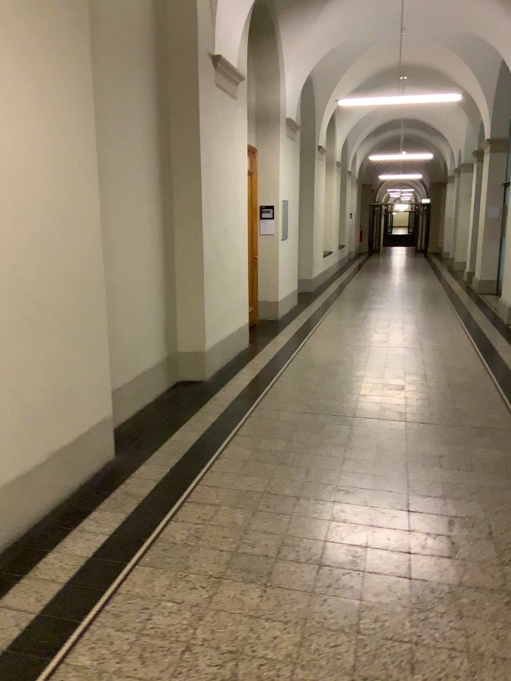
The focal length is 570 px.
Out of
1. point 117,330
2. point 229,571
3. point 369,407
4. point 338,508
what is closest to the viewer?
point 229,571

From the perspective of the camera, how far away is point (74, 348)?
323 cm

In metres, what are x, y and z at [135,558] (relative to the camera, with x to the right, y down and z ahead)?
(-0.55, 1.04, 2.61)

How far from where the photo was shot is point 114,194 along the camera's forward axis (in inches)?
161

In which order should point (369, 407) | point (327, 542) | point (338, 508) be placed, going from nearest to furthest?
point (327, 542) < point (338, 508) < point (369, 407)

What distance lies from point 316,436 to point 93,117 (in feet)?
8.39

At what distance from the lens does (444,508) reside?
3049 millimetres

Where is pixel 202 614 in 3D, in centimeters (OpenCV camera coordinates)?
(-21, 112, 225)

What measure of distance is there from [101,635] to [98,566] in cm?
46

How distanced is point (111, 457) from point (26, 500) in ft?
3.01

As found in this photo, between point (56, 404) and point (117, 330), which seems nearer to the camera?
point (56, 404)

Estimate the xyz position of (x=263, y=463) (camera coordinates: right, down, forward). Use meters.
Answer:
(0.06, 0.84, 3.64)

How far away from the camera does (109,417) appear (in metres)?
3.77

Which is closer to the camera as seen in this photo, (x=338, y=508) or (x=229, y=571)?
(x=229, y=571)

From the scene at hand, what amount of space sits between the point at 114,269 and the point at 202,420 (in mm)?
1315

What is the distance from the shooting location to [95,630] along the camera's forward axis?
85.1 inches

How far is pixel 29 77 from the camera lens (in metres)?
2.71

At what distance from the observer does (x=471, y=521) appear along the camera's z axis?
9.55ft

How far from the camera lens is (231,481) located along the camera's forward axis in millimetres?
3391

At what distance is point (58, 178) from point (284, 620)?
237 cm

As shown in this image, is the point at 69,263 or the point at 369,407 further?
the point at 369,407

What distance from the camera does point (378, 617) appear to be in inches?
87.9

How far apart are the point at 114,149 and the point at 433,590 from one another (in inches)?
136
